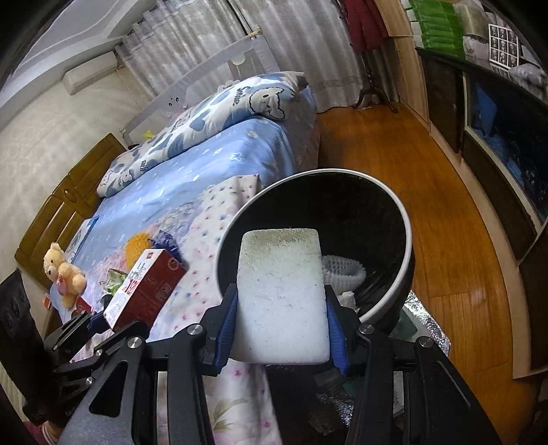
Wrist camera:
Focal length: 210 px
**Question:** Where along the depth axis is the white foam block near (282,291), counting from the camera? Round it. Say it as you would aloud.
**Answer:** ten centimetres

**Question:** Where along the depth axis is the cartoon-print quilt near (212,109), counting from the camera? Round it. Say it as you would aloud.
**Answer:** eighty-two centimetres

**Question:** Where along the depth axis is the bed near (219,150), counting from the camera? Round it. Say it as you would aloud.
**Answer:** sixty-five centimetres

